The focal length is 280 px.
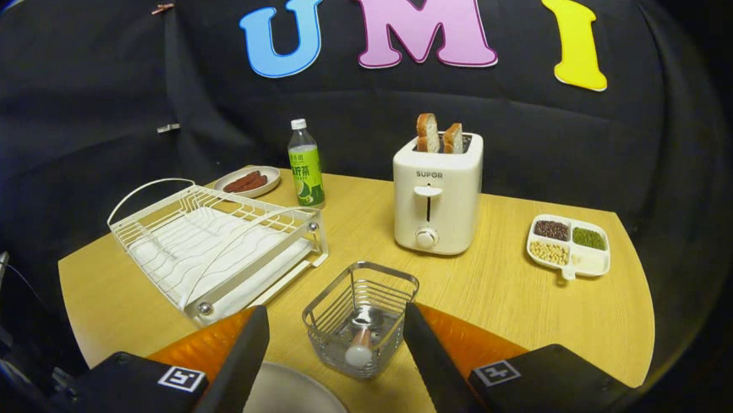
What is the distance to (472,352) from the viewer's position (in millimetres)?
90

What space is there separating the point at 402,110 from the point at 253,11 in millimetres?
614

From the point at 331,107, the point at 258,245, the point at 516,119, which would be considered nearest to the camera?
the point at 258,245

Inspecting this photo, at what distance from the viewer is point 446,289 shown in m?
0.34

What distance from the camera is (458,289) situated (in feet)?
1.09

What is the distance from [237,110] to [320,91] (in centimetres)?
35.4

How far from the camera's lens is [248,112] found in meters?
0.82

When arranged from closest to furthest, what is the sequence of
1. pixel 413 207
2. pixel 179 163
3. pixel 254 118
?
pixel 413 207
pixel 254 118
pixel 179 163

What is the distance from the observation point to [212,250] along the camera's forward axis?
16.83 inches

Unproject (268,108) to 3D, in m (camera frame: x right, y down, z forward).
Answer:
(-0.305, -0.356, 0.788)

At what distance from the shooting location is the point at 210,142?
0.95 m

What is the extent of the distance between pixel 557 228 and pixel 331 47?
0.70 meters

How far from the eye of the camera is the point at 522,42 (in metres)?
0.44

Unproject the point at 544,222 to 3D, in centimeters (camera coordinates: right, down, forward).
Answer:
(31.5, 3.3, 41.8)

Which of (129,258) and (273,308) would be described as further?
(129,258)

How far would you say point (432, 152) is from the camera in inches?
15.88

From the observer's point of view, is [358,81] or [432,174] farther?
[358,81]

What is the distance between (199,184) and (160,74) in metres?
0.58

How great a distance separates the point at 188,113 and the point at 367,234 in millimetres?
953

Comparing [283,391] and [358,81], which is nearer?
[283,391]

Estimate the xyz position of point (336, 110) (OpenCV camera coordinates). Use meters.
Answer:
(-0.078, -0.299, 0.708)

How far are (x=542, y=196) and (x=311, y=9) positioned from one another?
82.9cm

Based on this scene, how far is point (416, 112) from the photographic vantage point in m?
0.63
